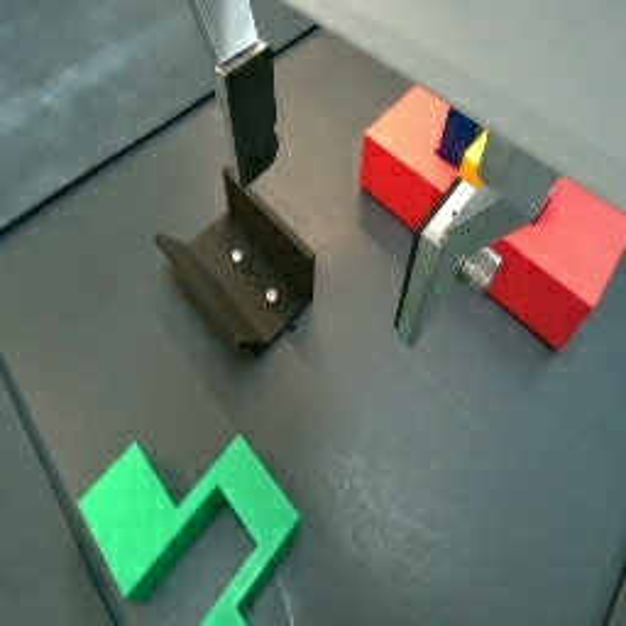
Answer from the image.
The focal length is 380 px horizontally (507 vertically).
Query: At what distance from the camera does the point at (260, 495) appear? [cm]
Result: The depth is 25.4 centimeters.
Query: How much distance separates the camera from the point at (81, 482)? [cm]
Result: It's roughly 28.7 centimeters from the lens.
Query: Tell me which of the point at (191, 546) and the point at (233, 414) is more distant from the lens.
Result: The farther one is the point at (233, 414).
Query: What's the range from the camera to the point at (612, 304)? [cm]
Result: About 36.0 centimeters from the camera.
